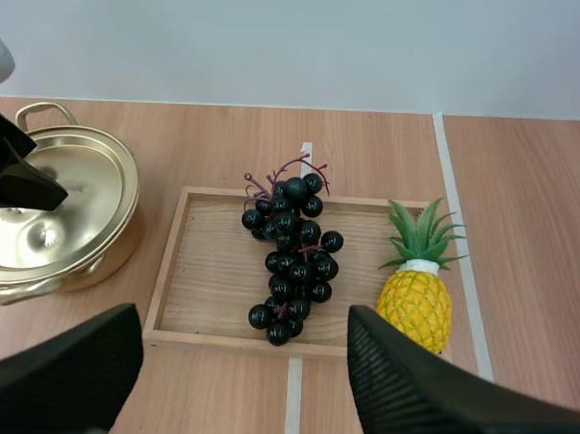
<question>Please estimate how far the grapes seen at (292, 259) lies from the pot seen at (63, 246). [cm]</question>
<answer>about 19.4 centimeters</answer>
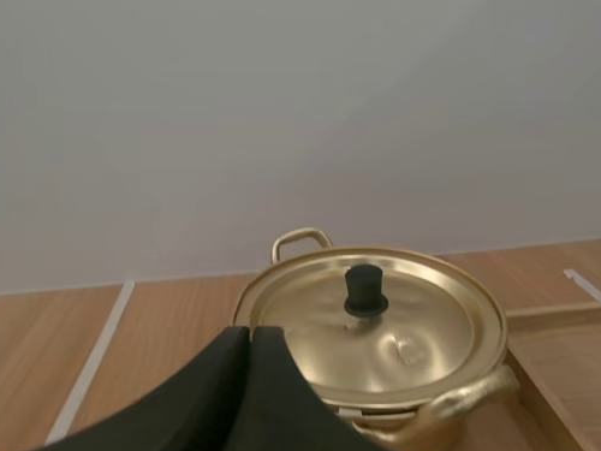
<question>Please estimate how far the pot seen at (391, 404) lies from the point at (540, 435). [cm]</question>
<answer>about 13.4 centimeters</answer>
